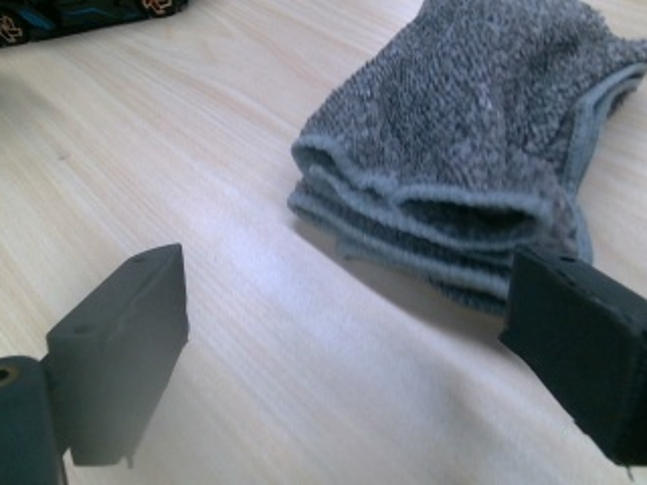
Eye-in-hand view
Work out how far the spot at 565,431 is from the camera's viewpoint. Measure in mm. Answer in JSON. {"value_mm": 124}
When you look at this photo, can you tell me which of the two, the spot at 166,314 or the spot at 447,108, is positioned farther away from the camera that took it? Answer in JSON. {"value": "spot at 447,108"}
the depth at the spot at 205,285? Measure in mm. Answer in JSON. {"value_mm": 157}
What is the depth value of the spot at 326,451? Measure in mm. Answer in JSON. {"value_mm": 125}
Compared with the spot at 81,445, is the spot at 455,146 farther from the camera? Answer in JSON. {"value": true}
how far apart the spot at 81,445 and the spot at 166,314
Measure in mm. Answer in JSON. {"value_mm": 27}
